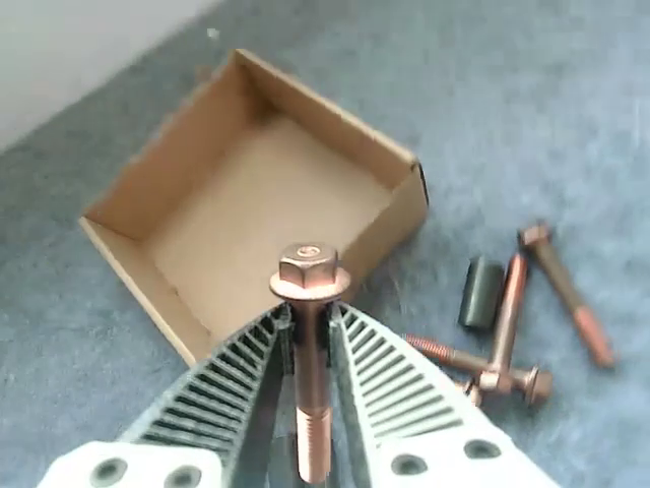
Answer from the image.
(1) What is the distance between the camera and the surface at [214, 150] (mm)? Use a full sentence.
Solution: Measured from the camera, the surface at [214, 150] is 328 mm away.
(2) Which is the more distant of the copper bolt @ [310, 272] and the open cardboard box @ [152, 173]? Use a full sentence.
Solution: Ranking the copper bolt @ [310, 272] and the open cardboard box @ [152, 173] by depth, the farther comes out as the open cardboard box.
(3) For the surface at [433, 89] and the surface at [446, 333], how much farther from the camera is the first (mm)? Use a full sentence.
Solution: With the surface at [446, 333] set to zero depth, the surface at [433, 89] sits at 61 mm.
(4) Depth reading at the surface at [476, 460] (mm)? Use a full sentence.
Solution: The z-distance from the camera to the surface at [476, 460] is 74 mm.
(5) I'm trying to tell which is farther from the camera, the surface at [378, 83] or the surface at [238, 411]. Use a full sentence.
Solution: In terms of distance to the camera, between the surface at [378, 83] and the surface at [238, 411] the larger belongs to the surface at [378, 83].
